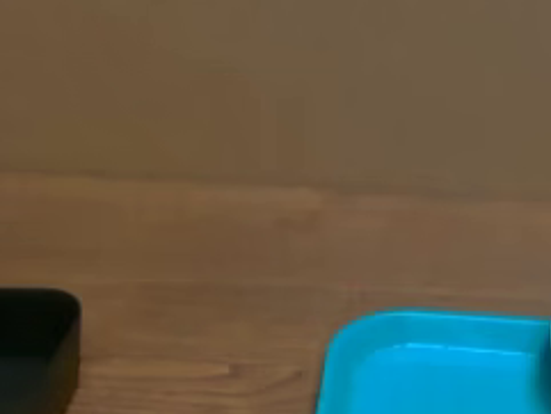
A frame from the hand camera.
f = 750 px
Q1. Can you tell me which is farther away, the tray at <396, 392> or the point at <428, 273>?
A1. the point at <428, 273>

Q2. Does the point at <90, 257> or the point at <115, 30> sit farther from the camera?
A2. the point at <115, 30>

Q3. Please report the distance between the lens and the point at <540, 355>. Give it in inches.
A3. about 15.7 inches

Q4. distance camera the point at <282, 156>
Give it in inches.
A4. about 24.9 inches

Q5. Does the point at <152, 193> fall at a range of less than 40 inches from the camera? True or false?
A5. true

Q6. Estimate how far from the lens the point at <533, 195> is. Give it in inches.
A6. about 23.9 inches

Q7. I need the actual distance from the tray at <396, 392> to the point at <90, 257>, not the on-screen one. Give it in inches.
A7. about 9.7 inches

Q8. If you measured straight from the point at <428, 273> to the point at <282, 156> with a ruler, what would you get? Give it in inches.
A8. about 7.4 inches

